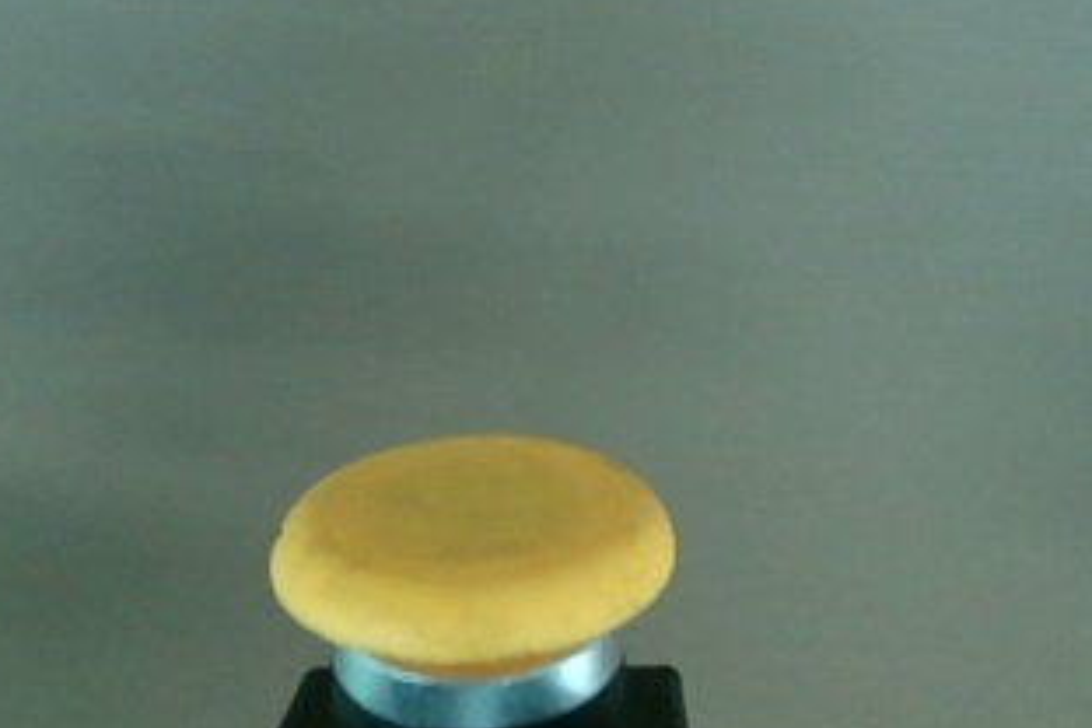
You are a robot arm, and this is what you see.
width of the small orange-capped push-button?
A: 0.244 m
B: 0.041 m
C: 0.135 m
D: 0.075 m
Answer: B
